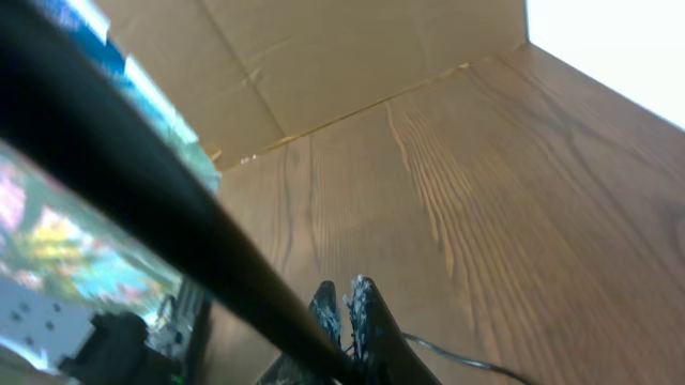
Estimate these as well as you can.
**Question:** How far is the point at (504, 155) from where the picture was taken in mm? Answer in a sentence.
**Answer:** The point at (504, 155) sits about 552 mm away.

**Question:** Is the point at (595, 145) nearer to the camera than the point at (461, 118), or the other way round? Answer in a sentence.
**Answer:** The nearer one is the point at (595, 145).

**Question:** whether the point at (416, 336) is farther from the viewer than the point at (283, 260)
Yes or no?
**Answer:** No.

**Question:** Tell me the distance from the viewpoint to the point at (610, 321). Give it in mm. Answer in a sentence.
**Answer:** The camera is 337 mm from the point at (610, 321).

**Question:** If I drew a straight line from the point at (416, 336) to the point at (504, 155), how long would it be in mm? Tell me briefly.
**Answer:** Best guess: 321 mm.

